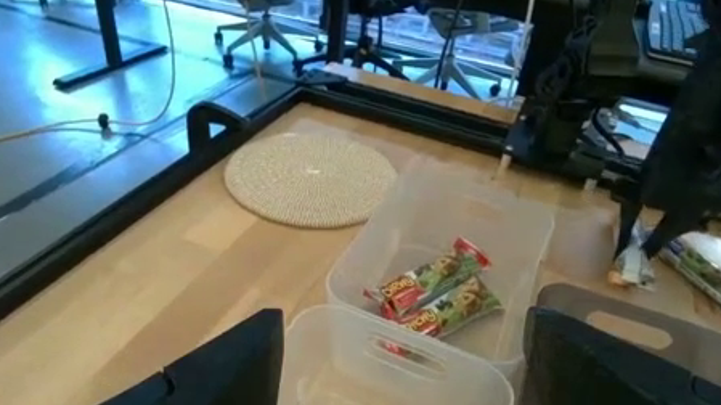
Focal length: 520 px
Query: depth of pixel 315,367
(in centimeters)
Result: Estimated at 37.5 cm.
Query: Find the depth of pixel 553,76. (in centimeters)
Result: Maybe 65.4 cm.
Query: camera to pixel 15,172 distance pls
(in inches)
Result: It's roughly 87.0 in from the lens.
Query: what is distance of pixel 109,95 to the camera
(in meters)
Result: Depth: 2.931 m.
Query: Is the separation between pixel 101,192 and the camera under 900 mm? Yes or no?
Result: No
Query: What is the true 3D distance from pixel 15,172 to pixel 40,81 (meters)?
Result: approx 1.038 m
